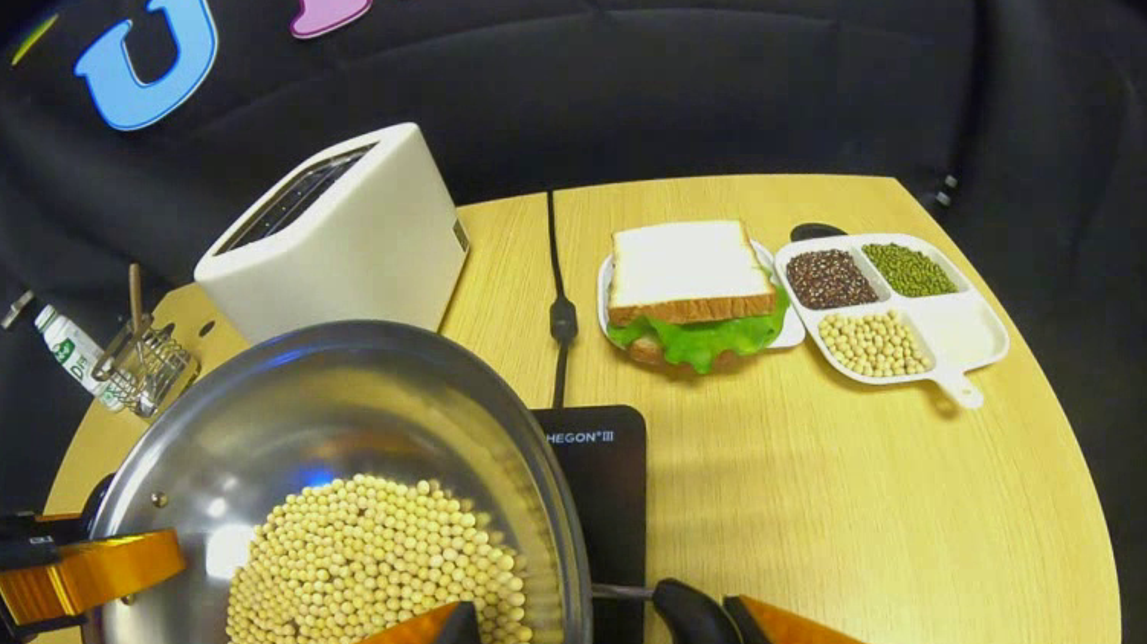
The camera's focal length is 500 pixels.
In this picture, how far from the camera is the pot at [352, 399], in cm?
21.6
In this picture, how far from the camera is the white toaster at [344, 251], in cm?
26.0
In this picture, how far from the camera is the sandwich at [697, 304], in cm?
28.4
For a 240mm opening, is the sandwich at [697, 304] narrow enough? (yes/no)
yes
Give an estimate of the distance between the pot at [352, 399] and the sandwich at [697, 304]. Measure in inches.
7.8
